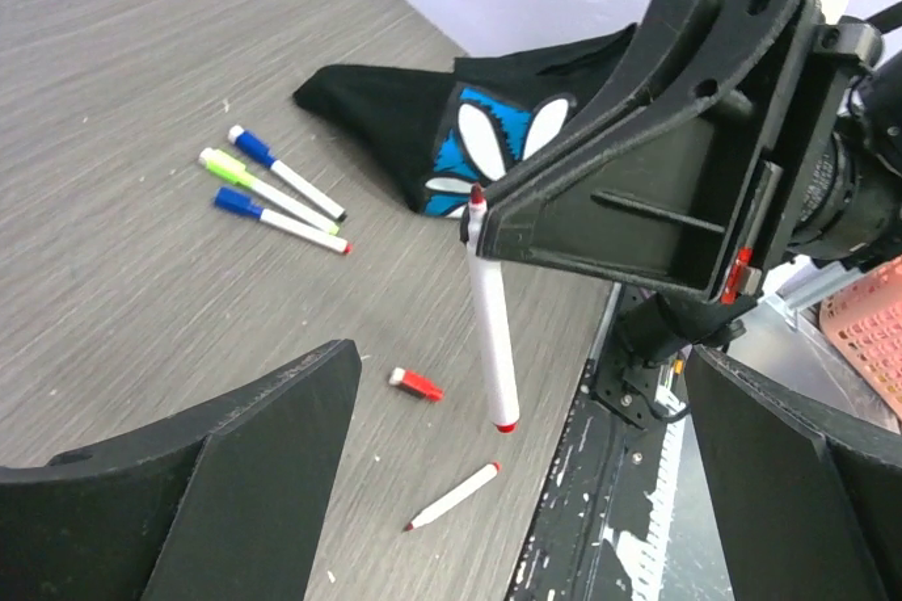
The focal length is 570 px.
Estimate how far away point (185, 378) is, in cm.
35.1
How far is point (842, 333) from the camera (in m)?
0.854
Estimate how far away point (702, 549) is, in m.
0.517
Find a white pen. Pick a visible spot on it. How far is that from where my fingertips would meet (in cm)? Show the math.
Where the fingertips would meet: at (518, 357), depth ≈ 14.9 cm
White pen: at (488, 473), depth ≈ 43.3 cm
Ahead = object depth − fingertip depth = 43.3 − 14.9 = 28.4 cm
Right of the fingertips ≈ -2.8 cm
Down from the fingertips ≈ 12.2 cm
Straight-line distance = √(ahead² + right² + down²) = √(28.4² + (-2.8)² + 12.2²) = 31.0 cm
